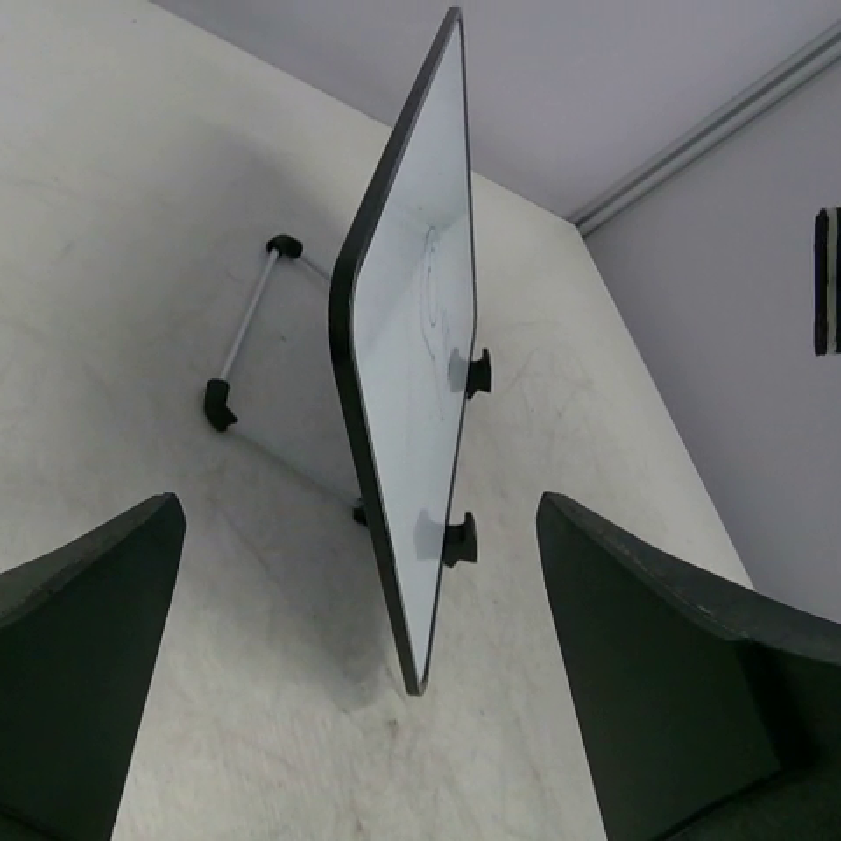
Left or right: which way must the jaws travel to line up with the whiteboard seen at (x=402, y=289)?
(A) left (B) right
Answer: B
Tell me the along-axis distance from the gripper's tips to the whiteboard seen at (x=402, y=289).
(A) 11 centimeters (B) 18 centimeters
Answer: A
